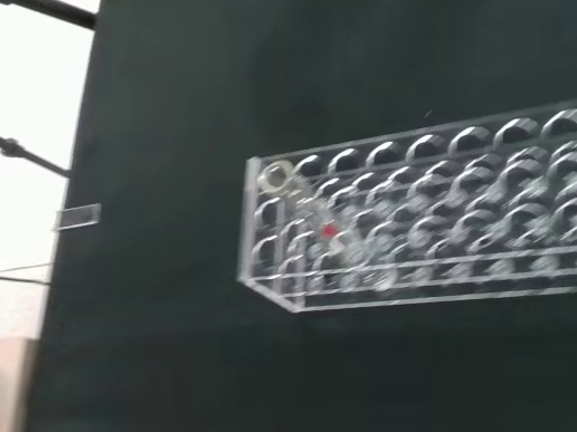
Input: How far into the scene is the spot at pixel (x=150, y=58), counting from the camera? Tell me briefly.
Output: The distance from the camera to the spot at pixel (x=150, y=58) is 24.7 in.
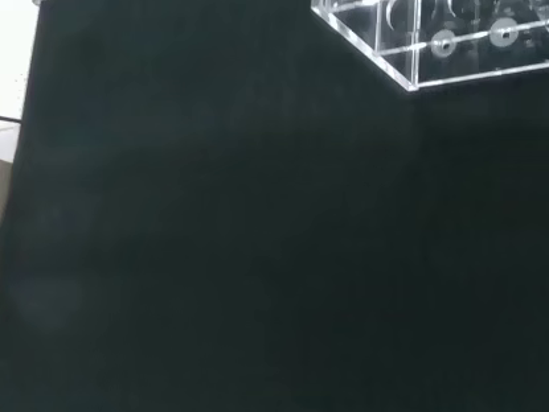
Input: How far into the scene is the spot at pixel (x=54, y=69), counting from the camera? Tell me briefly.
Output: The distance from the camera to the spot at pixel (x=54, y=69) is 17.6 in.
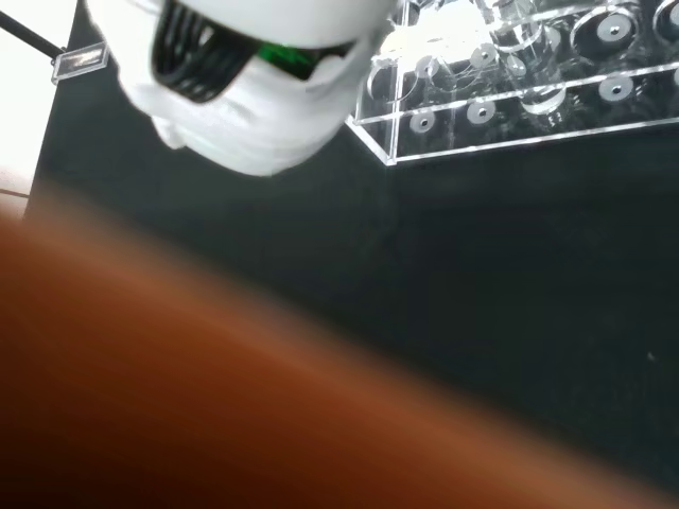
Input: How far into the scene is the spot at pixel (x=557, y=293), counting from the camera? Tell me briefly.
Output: The distance from the camera to the spot at pixel (x=557, y=293) is 8.8 in.
